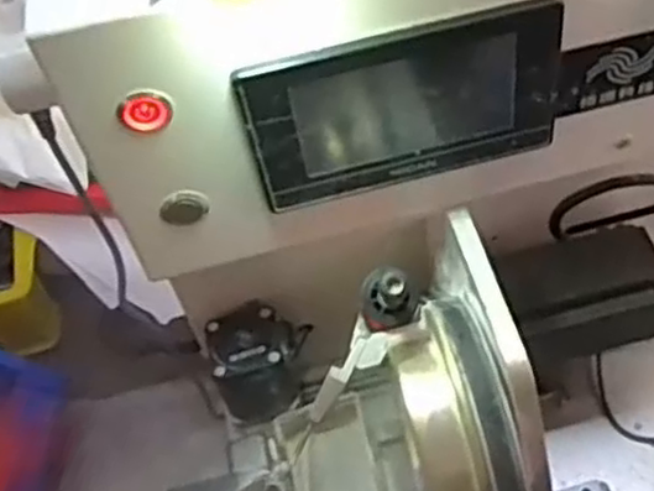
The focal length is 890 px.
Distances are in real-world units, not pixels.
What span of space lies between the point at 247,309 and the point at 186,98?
0.190 metres

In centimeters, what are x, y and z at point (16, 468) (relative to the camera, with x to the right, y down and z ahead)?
(-18.6, 13.4, 55.1)

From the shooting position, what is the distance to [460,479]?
1.234ft

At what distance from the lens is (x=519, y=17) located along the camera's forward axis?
0.357m

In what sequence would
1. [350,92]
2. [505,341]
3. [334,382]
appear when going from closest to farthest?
[505,341], [334,382], [350,92]

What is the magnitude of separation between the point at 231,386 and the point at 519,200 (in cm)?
20.3

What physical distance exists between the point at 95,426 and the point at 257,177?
0.287 meters

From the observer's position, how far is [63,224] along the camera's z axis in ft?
2.182

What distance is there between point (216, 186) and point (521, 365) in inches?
6.09

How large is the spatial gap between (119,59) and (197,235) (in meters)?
0.109

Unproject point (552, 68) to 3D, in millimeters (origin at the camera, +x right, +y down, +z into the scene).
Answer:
(98, -77, 376)

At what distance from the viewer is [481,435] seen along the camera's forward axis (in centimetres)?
35.8

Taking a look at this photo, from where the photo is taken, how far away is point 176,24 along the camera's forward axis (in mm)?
333

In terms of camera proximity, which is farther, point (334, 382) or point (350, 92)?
point (350, 92)

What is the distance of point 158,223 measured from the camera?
1.354 feet

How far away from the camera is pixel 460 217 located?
16.41 inches

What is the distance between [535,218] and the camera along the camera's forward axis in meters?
0.537

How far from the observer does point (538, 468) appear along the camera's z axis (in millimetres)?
373

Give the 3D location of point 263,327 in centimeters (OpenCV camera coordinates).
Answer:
(-3.6, 4.7, 51.9)

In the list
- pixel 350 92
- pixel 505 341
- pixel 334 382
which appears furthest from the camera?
pixel 350 92

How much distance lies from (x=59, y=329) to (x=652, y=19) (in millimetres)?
478

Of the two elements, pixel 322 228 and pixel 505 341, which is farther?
pixel 322 228
